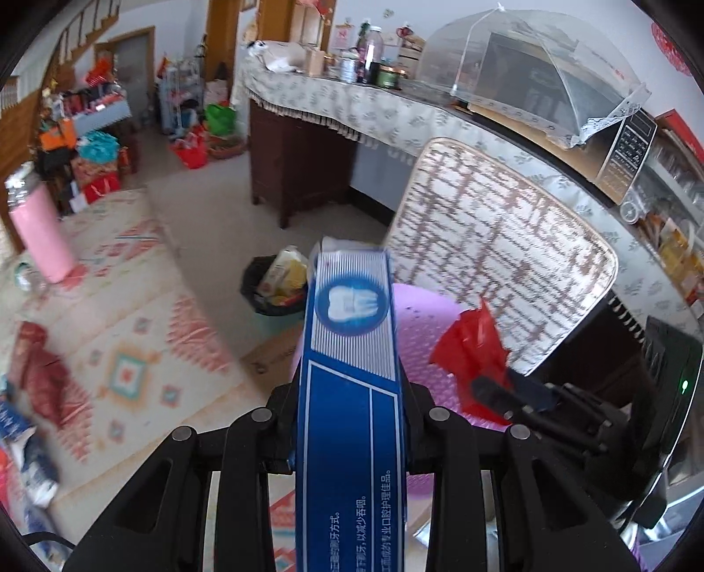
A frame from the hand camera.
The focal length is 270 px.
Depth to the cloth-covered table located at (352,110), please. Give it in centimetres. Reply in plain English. The camera sees the cloth-covered table located at (352,110) at a depth of 77.4 centimetres.
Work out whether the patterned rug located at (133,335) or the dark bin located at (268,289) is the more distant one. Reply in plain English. Of the patterned rug located at (133,335) and the dark bin located at (268,289), the more remote from the camera is the dark bin.
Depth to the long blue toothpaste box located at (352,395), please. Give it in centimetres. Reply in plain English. From the lens, the long blue toothpaste box located at (352,395) is about 8.0 centimetres away.
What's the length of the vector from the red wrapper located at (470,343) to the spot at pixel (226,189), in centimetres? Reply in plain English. From the red wrapper located at (470,343) to the spot at pixel (226,189) it is 204.4 centimetres.
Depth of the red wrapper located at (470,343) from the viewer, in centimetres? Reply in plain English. Looking through the camera, the red wrapper located at (470,343) is about 18.7 centimetres away.
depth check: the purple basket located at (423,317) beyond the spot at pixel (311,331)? Yes
